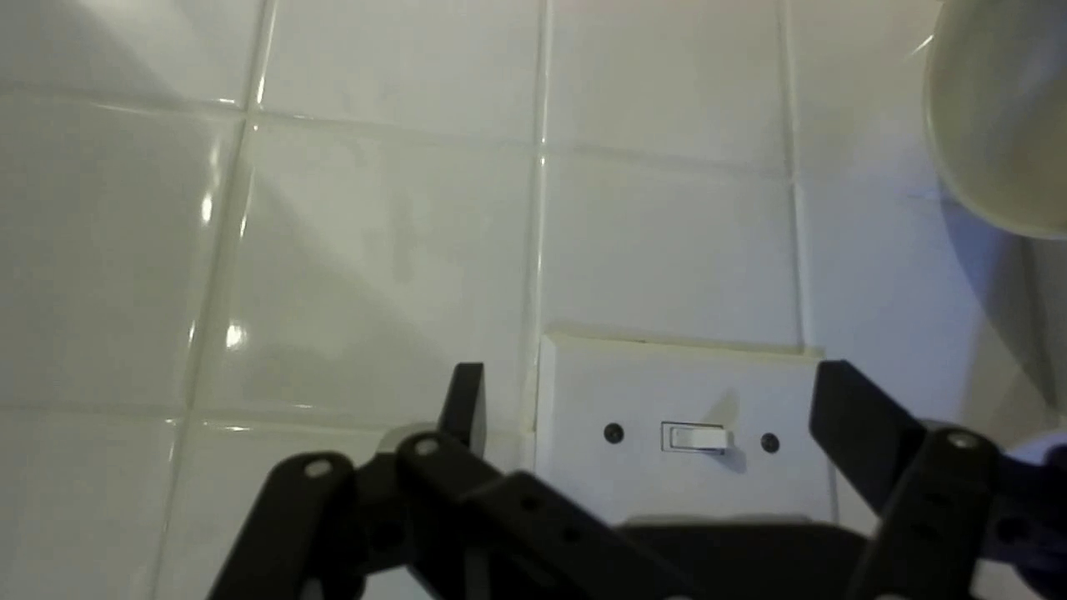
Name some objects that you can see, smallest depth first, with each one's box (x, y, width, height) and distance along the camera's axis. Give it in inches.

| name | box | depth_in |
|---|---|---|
| white light switch | [663, 422, 66, 32] | 8.8 |
| white bowl | [924, 0, 143, 238] | 9.8 |

